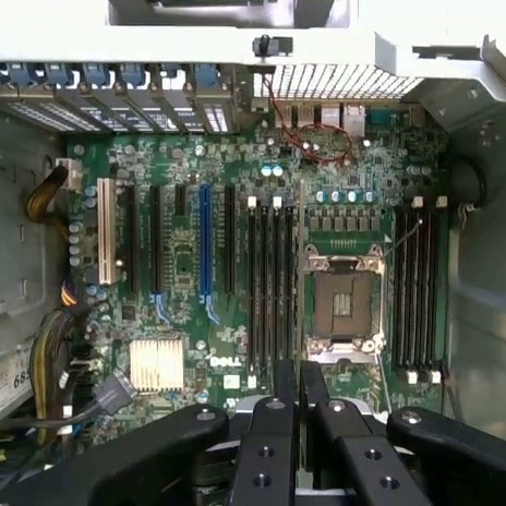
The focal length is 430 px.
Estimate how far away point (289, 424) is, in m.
0.10
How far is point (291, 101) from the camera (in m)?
0.32
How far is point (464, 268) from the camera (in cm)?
35.0
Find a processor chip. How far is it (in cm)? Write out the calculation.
Pixel: (342, 293)
Edges: (344, 274), (344, 338)
Size in the image = 338 − 274 = 64 px
Real size ≈ 5.6 cm
Depth = focal length × real size / size in the image = 430 × 5.6 / 64 = 37.6 cm
